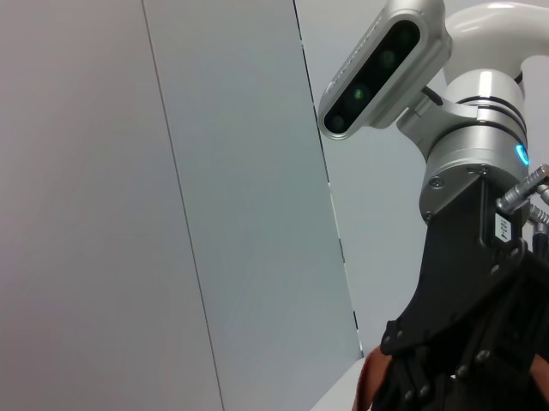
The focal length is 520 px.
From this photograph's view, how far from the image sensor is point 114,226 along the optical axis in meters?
0.51

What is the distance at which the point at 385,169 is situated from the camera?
0.91 metres

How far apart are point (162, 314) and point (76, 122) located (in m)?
0.21

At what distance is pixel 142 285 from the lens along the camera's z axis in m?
0.53

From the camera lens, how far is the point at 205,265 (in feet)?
2.03

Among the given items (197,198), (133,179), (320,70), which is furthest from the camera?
(320,70)

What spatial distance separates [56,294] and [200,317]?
0.19 metres

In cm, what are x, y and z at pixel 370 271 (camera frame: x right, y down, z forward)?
(18.3, 11.5, 94.7)

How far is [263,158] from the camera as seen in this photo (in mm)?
768

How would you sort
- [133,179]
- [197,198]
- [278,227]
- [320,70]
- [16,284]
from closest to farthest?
[16,284], [133,179], [197,198], [278,227], [320,70]

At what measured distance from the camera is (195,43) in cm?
65.9

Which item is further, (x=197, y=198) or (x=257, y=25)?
(x=257, y=25)

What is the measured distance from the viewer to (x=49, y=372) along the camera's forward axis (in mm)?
428

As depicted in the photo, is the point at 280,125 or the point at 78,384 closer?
the point at 78,384

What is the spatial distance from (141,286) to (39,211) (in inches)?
5.24

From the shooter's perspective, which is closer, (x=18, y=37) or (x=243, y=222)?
(x=18, y=37)

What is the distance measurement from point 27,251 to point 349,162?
62.4 cm

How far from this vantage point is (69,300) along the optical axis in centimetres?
45.2

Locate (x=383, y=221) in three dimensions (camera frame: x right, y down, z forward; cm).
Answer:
(20.1, 2.4, 92.2)

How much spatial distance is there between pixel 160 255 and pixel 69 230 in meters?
0.11

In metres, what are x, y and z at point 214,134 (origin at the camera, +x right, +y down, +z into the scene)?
(-0.070, -0.095, 0.669)

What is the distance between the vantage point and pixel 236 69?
2.417 feet

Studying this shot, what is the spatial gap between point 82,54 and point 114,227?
0.17 meters
